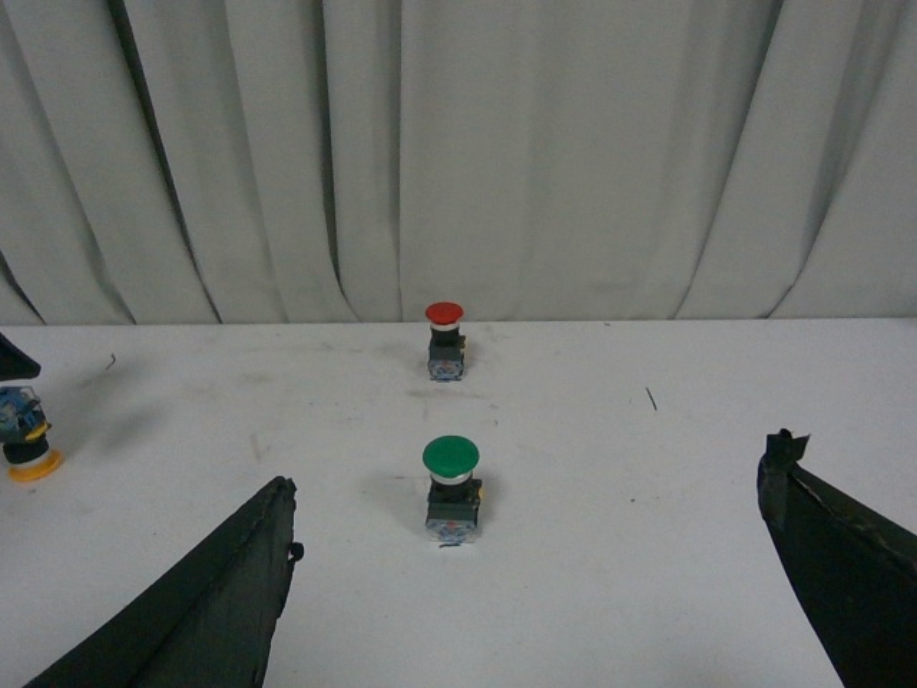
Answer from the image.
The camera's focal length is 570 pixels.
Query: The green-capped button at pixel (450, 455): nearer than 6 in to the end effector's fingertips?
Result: No.
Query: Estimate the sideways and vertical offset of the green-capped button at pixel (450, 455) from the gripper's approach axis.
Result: 0.6 in left, 7.3 in down.
